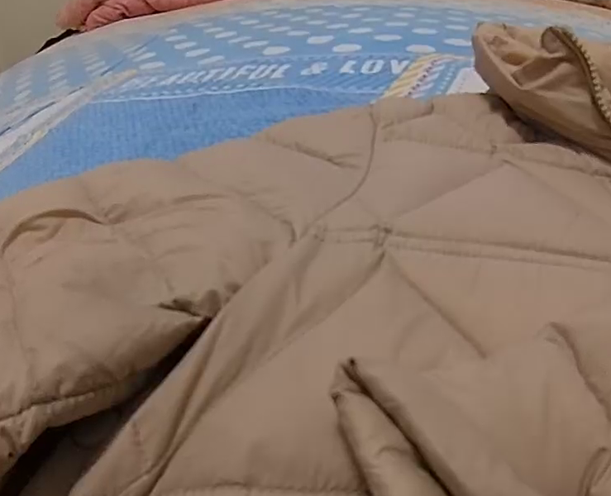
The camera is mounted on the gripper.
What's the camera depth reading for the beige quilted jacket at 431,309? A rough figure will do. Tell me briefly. Looks like 5 inches.
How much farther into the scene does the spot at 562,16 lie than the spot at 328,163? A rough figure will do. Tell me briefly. Roughly 22 inches farther from the camera.
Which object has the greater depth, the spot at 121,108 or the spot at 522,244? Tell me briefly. The spot at 121,108.
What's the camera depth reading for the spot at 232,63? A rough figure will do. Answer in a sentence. I'd estimate 19 inches.
